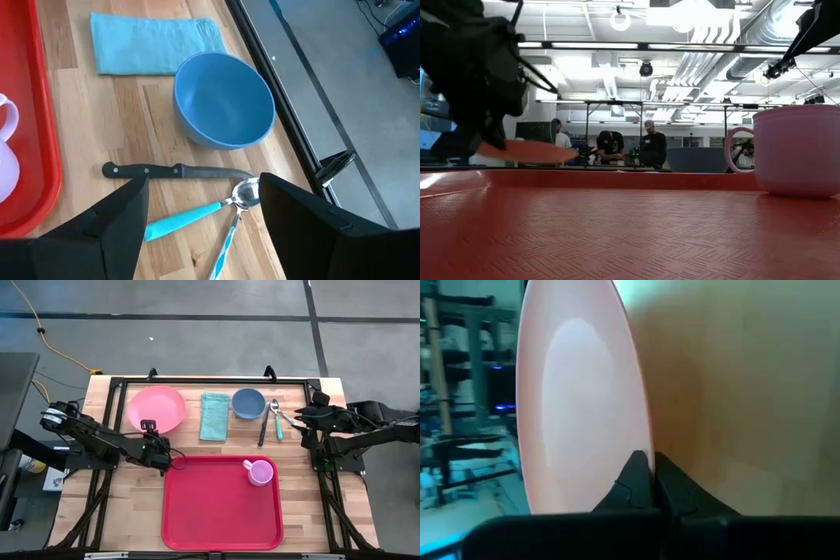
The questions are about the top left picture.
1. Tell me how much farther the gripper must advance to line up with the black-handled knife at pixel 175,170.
About 210 mm
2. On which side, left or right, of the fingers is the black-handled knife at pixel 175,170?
Left
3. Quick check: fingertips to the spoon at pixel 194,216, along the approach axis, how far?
About 177 mm
